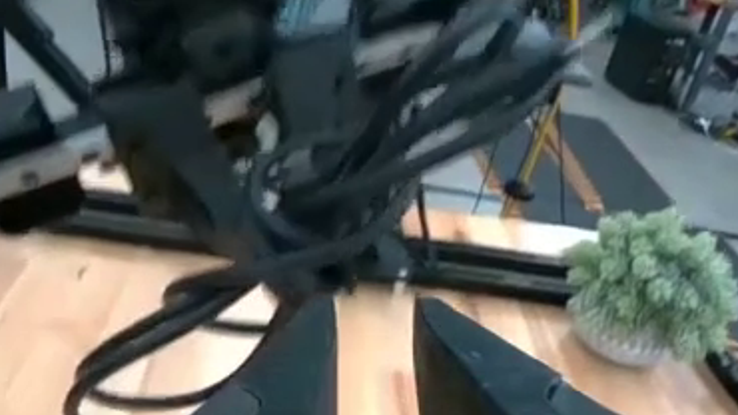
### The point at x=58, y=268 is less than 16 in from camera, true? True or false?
false

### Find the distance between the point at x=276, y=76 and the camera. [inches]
8.3 in

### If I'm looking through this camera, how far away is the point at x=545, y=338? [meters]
0.638 m

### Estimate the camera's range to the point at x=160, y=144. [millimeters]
191 mm

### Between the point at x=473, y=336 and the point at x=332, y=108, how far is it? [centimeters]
13.5 cm

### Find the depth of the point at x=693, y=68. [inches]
180.4 in

